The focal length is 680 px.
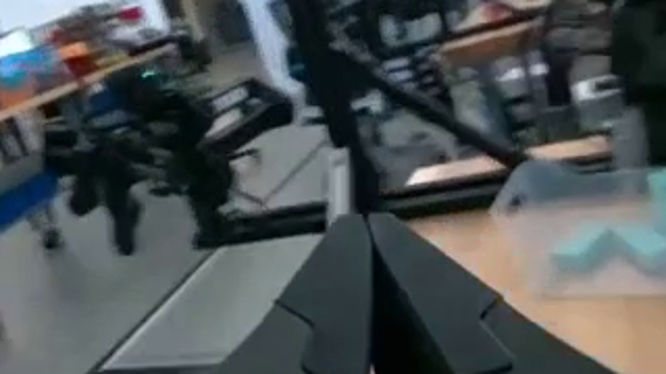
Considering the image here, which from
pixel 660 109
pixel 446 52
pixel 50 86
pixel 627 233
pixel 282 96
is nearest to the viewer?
pixel 627 233

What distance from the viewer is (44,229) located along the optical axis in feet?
13.998

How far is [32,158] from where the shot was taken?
3613mm

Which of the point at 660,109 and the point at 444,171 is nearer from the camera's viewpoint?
the point at 660,109

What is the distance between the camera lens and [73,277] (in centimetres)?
372.3

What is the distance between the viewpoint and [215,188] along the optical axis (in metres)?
0.934

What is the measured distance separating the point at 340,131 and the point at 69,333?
257.6cm

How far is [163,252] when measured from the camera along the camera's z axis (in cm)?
363.6

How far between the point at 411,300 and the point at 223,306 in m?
2.810

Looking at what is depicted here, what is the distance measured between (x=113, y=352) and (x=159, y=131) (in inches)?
82.38

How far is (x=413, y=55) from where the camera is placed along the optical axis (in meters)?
2.143

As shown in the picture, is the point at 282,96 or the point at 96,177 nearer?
the point at 96,177

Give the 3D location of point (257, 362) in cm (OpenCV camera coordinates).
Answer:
(-0.7, 1.6, 6.3)

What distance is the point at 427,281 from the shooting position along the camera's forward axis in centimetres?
8.1

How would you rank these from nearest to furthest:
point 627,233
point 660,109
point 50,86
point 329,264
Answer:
point 329,264, point 627,233, point 660,109, point 50,86

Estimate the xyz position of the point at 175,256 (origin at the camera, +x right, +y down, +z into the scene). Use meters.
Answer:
(-0.824, 0.357, 3.545)

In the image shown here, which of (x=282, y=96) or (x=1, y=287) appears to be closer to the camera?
(x=282, y=96)

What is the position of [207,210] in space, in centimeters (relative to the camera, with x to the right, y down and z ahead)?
(-17.7, 3.1, 94.4)

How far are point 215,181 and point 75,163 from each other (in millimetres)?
190

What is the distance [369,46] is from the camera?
2.199 metres

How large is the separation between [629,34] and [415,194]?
387mm

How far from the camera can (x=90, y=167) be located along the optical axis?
82.3 centimetres

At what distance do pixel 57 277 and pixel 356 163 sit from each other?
11.174ft
